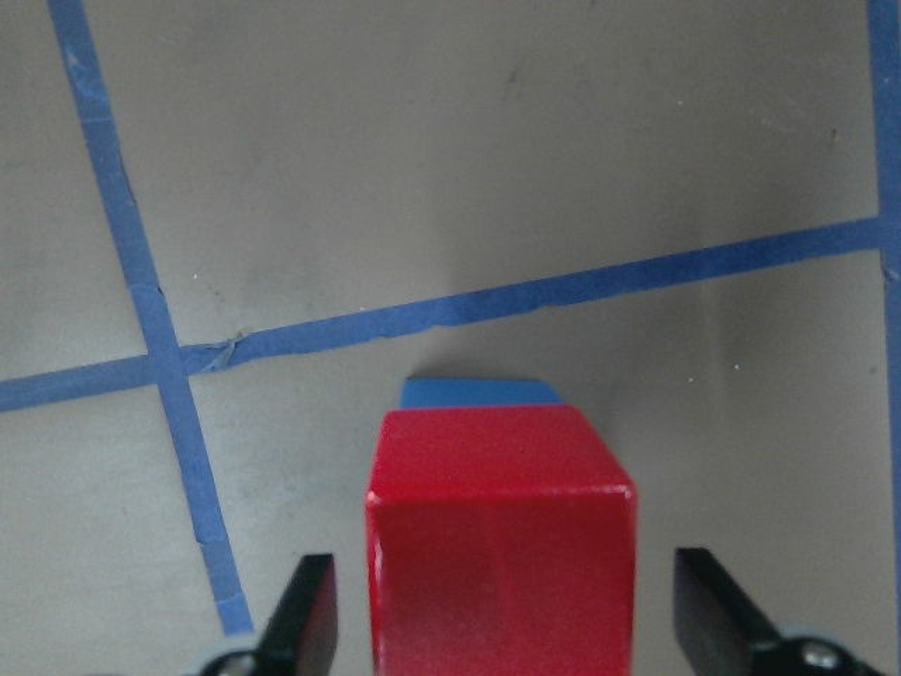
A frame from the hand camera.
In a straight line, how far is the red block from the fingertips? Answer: Around 4.7 cm
